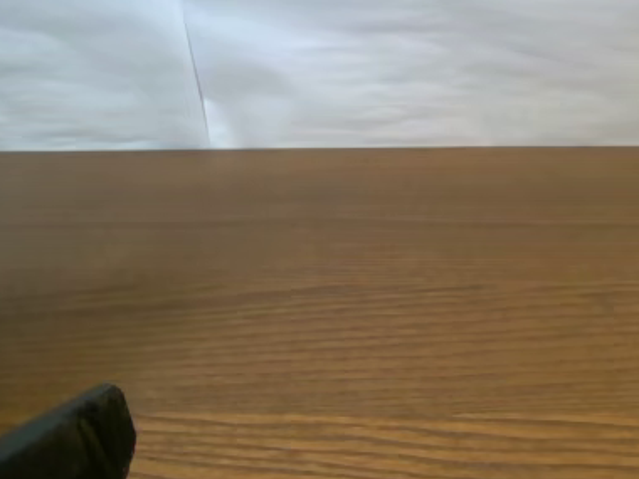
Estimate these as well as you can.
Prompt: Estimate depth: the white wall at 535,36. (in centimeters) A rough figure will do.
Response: The camera is 55 cm from the white wall at 535,36.

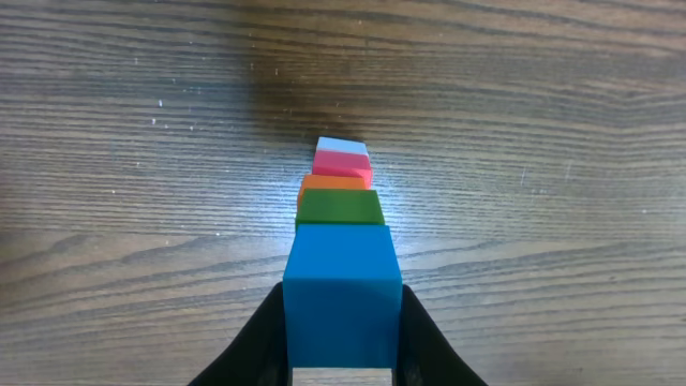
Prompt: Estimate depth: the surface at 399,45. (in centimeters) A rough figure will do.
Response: The camera is 18 cm from the surface at 399,45.

